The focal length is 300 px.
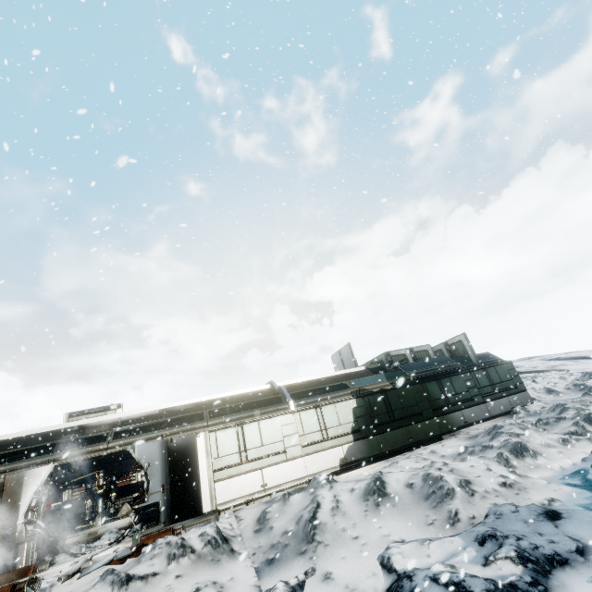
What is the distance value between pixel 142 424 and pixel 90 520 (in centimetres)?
890

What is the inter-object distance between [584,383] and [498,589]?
2207cm

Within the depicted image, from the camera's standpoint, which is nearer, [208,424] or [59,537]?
[208,424]

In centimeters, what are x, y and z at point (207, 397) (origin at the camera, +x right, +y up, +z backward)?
(-455, -522, -1524)

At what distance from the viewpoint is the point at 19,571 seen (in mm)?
8297

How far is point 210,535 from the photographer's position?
787cm

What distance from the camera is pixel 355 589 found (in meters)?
5.64

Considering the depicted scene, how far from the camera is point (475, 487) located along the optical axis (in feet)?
26.4

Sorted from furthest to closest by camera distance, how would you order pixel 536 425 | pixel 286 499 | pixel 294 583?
pixel 536 425 > pixel 286 499 > pixel 294 583

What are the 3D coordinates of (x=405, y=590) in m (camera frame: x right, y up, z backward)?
(1.80, -4.84, -4.87)

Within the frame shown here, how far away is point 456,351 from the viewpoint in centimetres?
1925

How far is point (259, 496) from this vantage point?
11266mm

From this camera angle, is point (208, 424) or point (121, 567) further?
point (208, 424)

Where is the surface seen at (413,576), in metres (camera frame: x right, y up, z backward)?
(2.01, -4.79, -5.05)

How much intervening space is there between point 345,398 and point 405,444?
344 centimetres

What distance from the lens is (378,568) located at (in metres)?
6.20

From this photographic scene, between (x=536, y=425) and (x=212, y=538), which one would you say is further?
(x=536, y=425)

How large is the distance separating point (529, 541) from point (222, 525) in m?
8.15

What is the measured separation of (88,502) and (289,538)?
13117 mm

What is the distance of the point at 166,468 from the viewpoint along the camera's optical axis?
10.9 meters

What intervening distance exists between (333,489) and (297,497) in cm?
126

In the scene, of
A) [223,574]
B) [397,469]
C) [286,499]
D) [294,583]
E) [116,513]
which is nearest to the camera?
[294,583]

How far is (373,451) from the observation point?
13.3 m
